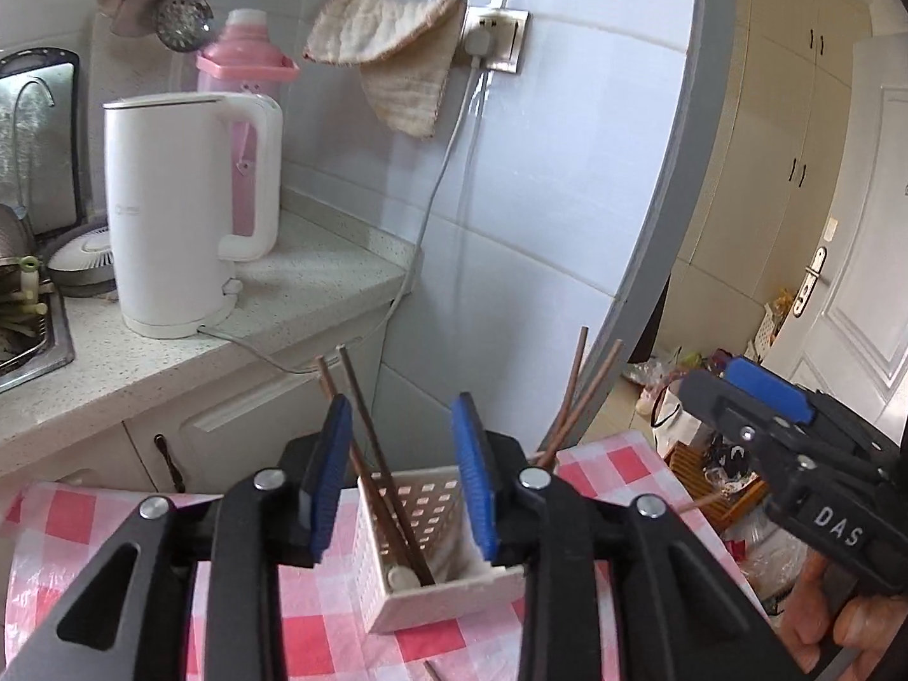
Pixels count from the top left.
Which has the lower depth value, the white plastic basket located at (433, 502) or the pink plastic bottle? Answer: the white plastic basket
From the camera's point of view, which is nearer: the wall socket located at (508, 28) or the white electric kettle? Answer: the white electric kettle
